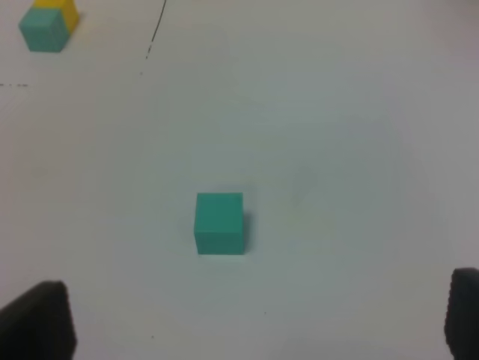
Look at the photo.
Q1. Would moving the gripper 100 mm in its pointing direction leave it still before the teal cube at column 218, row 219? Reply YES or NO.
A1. YES.

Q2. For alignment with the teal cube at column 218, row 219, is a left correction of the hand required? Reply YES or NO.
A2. YES.

